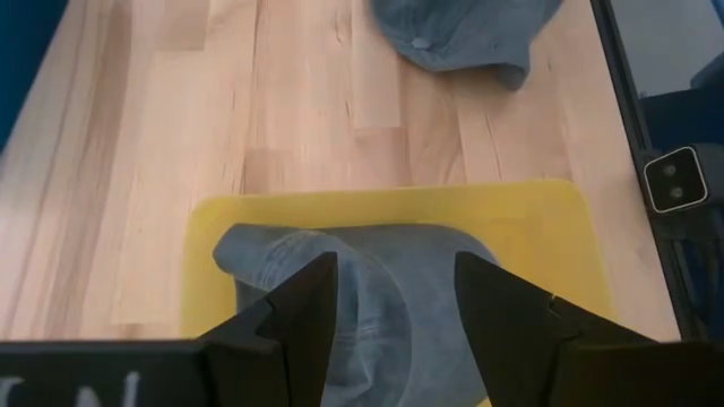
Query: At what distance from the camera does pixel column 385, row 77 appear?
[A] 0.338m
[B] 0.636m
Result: A
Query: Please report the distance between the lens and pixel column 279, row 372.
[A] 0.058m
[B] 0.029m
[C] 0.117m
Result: A
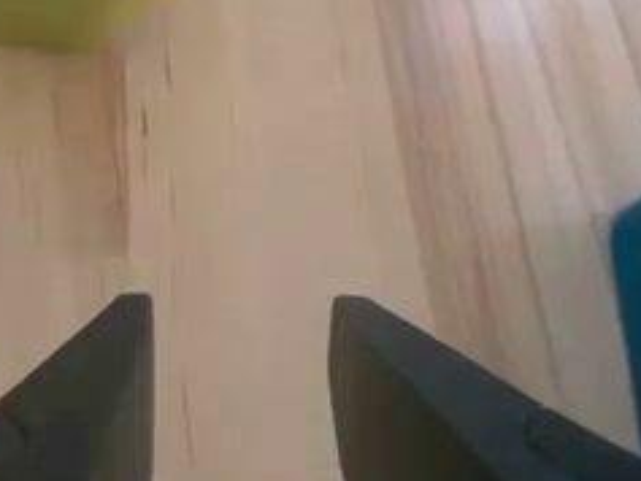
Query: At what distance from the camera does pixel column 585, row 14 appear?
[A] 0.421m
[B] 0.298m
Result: A
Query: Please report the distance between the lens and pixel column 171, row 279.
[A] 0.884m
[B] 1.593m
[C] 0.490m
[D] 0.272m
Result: D
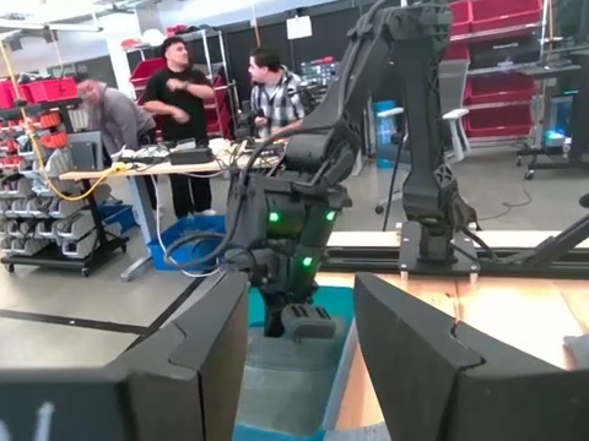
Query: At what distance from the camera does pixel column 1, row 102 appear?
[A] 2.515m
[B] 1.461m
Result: A
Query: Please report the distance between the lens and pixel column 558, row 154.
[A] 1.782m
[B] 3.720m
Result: B
